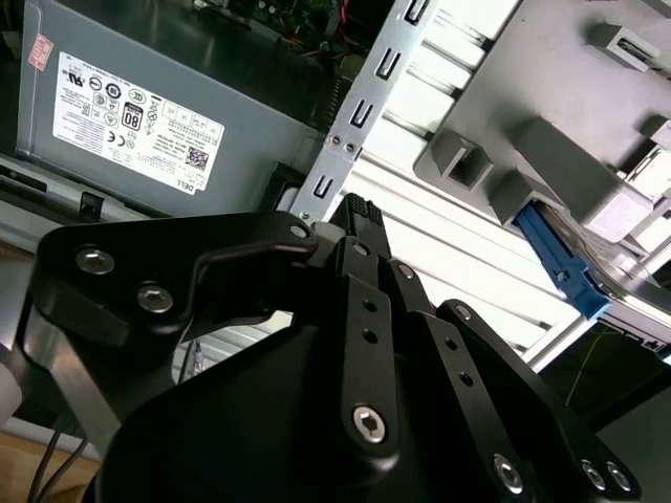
Q1. Distance of the metal side rail at column 350, row 115 from the lens?
a: 81 millimetres b: 119 millimetres c: 175 millimetres
A1. c: 175 millimetres

Q2. Figure out the depth difference between point column 269, row 165 and the closer point column 380, row 408
a: 221 millimetres b: 355 millimetres c: 137 millimetres d: 85 millimetres
A2. c: 137 millimetres

Q3. Hey, which is nearer the camera, point column 594, row 38 or point column 272, row 166?
a: point column 272, row 166 b: point column 594, row 38
A3. a: point column 272, row 166

